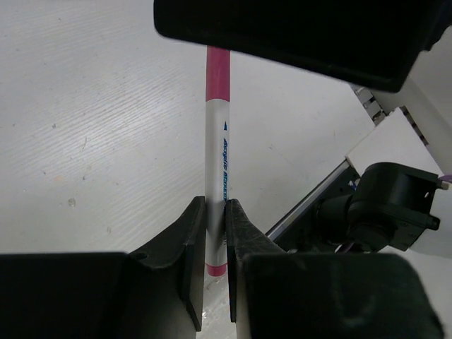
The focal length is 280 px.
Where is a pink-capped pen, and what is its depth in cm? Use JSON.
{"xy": [218, 159], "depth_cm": 14.0}
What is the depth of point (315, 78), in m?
0.458
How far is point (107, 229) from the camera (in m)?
0.285
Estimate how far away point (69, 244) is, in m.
0.269
